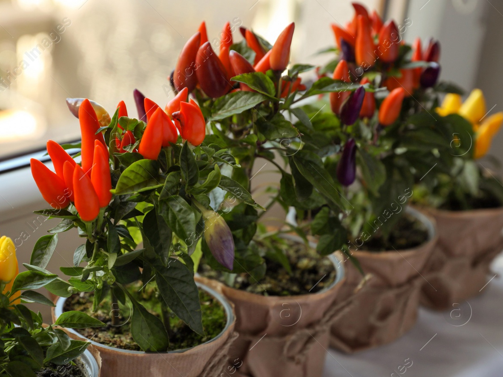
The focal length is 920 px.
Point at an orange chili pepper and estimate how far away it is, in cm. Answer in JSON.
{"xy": [102, 175], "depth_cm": 53.9}
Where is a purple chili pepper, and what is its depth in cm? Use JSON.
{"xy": [347, 163], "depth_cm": 68.5}
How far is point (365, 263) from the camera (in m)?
0.78
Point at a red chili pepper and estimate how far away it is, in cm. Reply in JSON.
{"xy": [88, 132], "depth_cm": 55.3}
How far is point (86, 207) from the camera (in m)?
0.54
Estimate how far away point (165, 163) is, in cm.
56.7
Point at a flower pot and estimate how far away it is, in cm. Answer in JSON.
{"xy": [279, 339], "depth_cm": 70.4}
